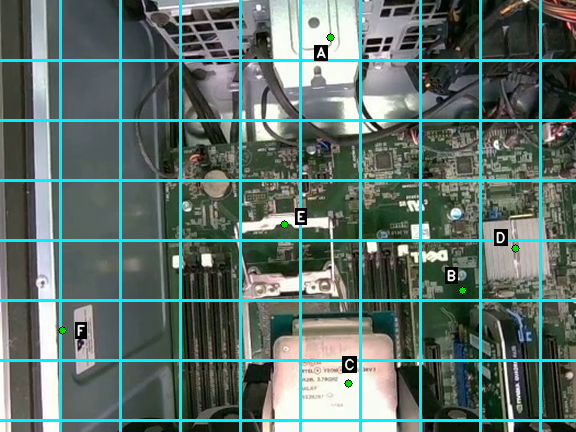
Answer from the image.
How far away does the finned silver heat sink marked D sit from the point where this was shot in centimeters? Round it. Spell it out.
Twenty-nine centimetres.

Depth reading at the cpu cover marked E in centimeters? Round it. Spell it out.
Thirty-two centimetres.

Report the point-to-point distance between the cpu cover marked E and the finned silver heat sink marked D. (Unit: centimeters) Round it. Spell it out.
Sixteen centimetres.

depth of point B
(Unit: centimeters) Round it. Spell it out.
Thirty centimetres.

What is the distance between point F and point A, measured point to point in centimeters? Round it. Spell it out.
Twenty centimetres.

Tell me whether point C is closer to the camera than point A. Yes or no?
Yes.

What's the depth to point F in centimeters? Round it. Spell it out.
Twenty centimetres.

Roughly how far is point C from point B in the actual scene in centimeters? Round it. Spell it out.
Nineteen centimetres.

